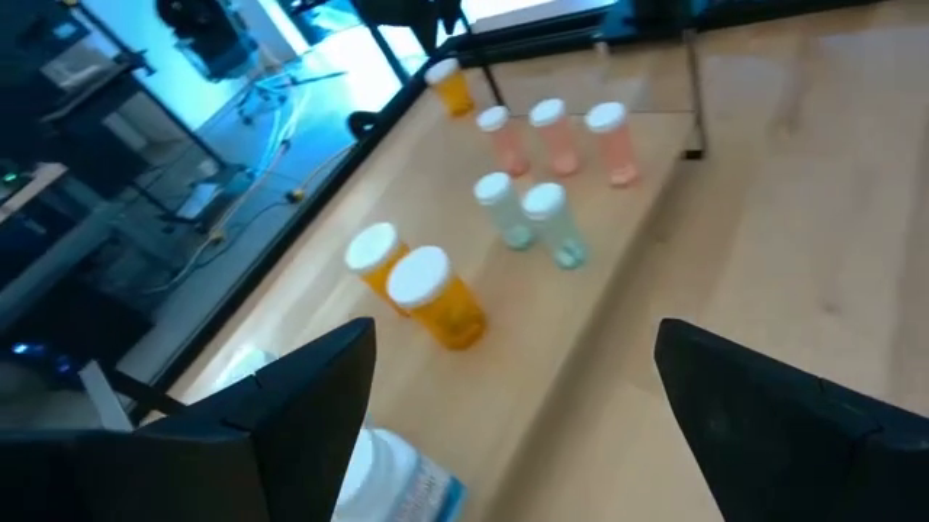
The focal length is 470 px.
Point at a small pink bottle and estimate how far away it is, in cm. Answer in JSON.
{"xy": [604, 121], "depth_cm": 32.5}
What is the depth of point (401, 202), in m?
0.584
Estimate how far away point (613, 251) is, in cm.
32.6
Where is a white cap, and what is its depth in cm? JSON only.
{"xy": [421, 274], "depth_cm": 29.6}
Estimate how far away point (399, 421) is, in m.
0.314
